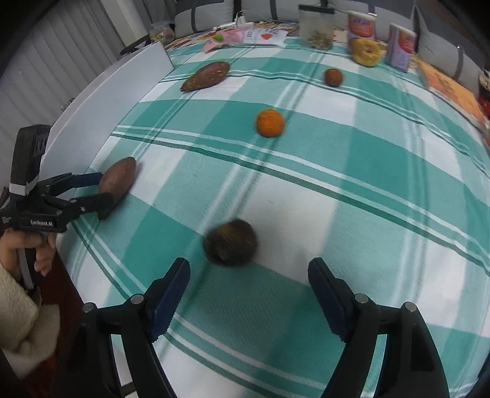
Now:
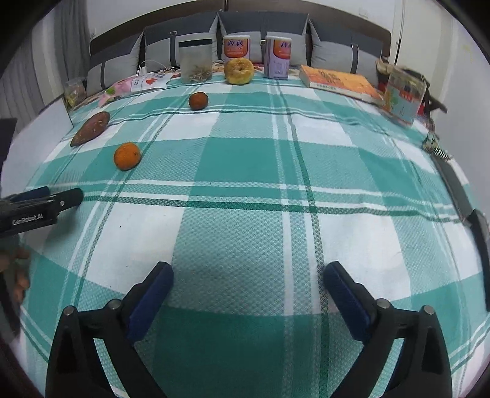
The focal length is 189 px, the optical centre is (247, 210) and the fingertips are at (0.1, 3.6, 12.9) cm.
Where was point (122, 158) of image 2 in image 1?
[268, 126]
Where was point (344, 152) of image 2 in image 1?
[454, 184]
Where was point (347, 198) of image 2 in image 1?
[447, 232]
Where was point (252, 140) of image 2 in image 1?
[390, 145]
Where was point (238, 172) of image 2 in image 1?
[380, 178]
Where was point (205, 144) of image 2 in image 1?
[350, 135]
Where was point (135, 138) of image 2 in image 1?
[269, 101]
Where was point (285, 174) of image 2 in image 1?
[413, 193]
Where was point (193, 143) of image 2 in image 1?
[337, 128]
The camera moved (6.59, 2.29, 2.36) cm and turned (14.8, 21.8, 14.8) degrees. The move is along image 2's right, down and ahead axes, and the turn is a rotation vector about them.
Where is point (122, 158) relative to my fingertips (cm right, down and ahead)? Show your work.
Match in image 1: (268, 126)
Lens distortion: too large to triangulate
Depth: about 16.1 cm
Right of the camera: about -13.1 cm
Down from the camera: about -5.5 cm
From the fingertips = (right, down, depth) - fingertips = (-13.1, -5.5, 16.1) - (0.1, 3.6, 12.9) = (-13.2, -9.1, 3.2) cm
Between the fingers? no
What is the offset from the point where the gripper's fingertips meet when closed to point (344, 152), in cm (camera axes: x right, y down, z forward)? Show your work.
Match in image 1: (454, 184)
Lens distortion: too large to triangulate
Depth: about 19.3 cm
Right of the camera: about 11.3 cm
Down from the camera: about -6.8 cm
From the fingertips = (right, down, depth) - fingertips = (11.3, -6.8, 19.3) - (0.1, 3.6, 12.9) = (11.2, -10.4, 6.4) cm
Between the fingers? no
